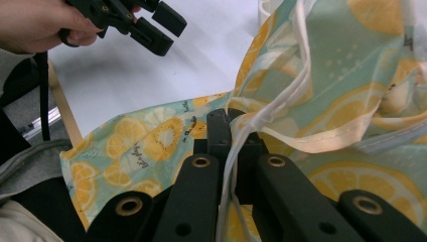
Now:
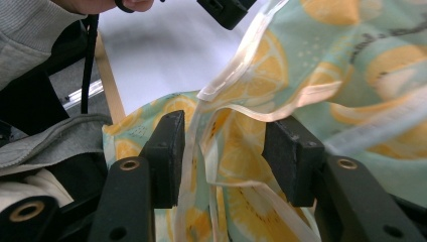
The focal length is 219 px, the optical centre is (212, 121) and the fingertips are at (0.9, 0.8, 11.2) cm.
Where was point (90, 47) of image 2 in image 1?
[43, 79]
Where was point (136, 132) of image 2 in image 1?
[89, 154]
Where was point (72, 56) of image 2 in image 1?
[25, 90]
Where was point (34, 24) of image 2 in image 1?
out of view
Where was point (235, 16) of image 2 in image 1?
[164, 45]
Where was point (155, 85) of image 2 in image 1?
[108, 107]
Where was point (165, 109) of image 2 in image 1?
[115, 130]
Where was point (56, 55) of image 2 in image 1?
[9, 92]
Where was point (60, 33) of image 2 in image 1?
[10, 73]
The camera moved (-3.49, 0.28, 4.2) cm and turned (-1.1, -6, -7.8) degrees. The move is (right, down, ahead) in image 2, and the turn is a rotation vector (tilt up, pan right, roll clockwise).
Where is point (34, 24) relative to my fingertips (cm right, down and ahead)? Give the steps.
Match in image 1: out of view, so can't triangulate
Estimated depth ~ 21.5 cm
Right of the camera = (x - centre x) * depth / focal length = (34 - 212) * 21.5 / 219 = -17.5 cm
Down from the camera = (y - centre y) * depth / focal length = (24 - 121) * 21.5 / 219 = -9.5 cm
Offset = (right, down, depth) - fingertips = (-17.5, -9.5, 21.5) - (0.9, 0.8, 11.2) = (-18.4, -10.3, 10.3) cm
Between the fingers? no
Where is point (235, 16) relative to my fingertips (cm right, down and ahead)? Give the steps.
Match in image 1: (164, 45)
Lens distortion: small
With the camera's turn undone = (164, 45) rotated by (1.1, 6, 7.8) degrees = (198, 37)
Parallax in x = 198 - 235 = -37 px
Pixels from centre = 198 - 212 = -14 px
Depth = (focal length * move right - pixels from centre * move ahead) / parallax = (219 * (-3.49) - (-14) * 4.2) / (-37) = (-764.31 - (-58.8)) / (-37) = -705.51 / (-37) = 19.1 cm
Right of the camera = (x - centre x) * depth / focal length = (235 - 212) * 19.1 / 219 = 2.0 cm
Down from the camera = (y - centre y) * depth / focal length = (16 - 121) * 19.1 / 219 = -9.2 cm
Offset = (right, down, depth) - fingertips = (2.0, -9.2, 19.1) - (0.9, 0.8, 11.2) = (1.1, -10.0, 7.9) cm
Between the fingers? no
